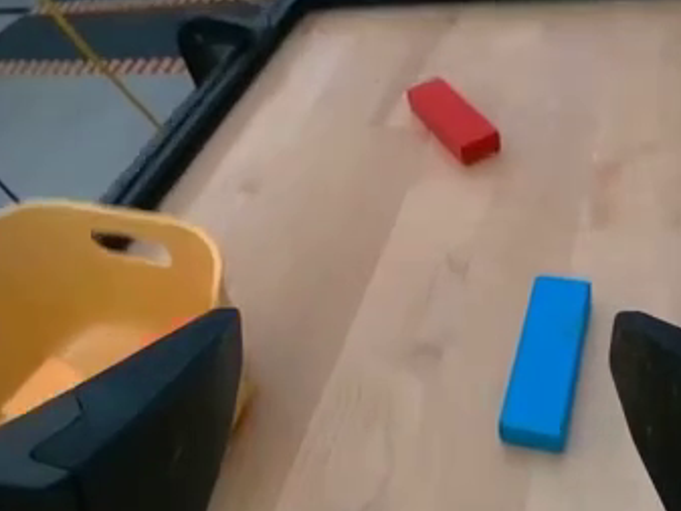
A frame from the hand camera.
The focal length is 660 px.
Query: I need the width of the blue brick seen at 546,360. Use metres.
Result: 0.025 metres
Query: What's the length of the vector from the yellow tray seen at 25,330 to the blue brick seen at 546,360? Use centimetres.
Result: 24.7 centimetres
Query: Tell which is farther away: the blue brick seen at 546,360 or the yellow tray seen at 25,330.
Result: the yellow tray
